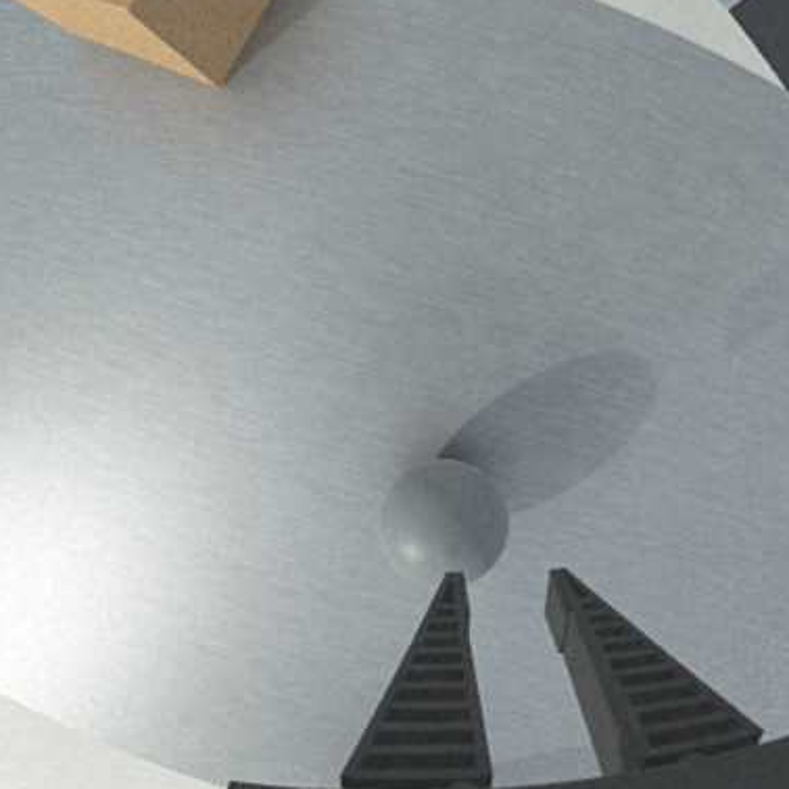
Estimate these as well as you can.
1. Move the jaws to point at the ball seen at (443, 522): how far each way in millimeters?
Left 14 mm; up 11 mm.
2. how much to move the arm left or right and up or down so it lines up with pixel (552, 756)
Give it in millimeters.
Right 38 mm; down 130 mm.
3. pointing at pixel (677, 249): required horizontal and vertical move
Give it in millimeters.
Right 65 mm; up 85 mm.
